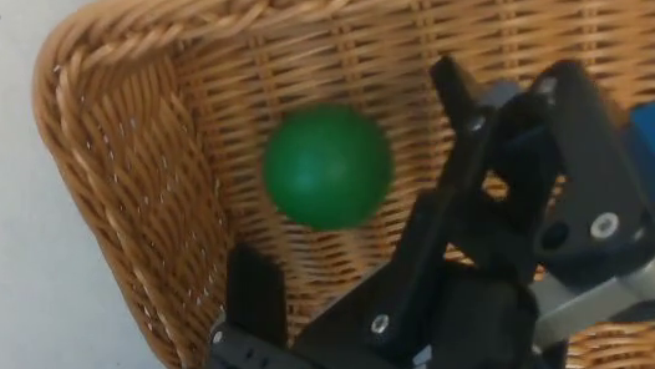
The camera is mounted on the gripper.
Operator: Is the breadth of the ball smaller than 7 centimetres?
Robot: yes
